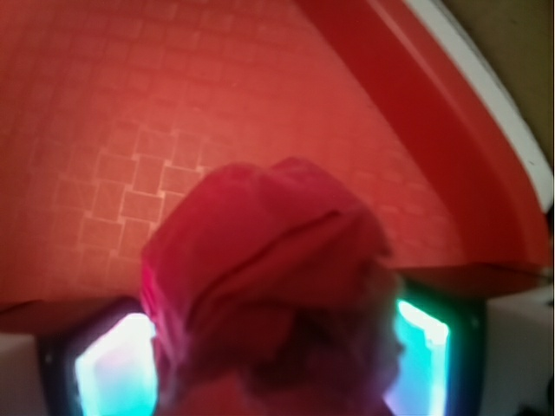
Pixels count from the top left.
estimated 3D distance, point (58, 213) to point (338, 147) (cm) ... 8
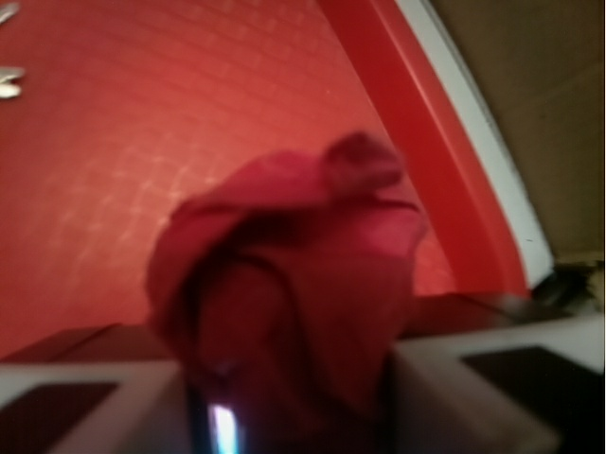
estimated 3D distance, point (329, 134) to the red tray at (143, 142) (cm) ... 6
